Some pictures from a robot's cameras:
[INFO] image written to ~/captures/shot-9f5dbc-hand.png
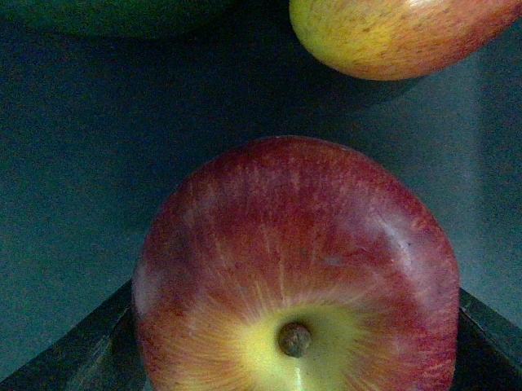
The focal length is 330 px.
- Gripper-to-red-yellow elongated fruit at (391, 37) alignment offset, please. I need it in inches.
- 1.0 inches right, then 2.5 inches up
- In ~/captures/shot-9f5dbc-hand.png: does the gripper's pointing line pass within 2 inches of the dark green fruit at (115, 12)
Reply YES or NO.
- NO
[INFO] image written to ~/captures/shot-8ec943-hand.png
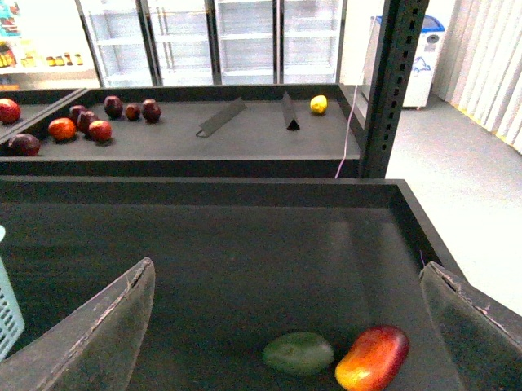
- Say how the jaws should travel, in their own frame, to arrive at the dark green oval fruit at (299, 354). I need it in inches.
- 1.7 inches right, then 13.1 inches down, then 7.8 inches forward
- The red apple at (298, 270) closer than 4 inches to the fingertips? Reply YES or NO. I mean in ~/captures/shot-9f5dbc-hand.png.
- YES
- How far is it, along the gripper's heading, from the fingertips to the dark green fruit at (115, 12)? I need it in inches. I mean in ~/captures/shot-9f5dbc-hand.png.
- approximately 1.1 inches
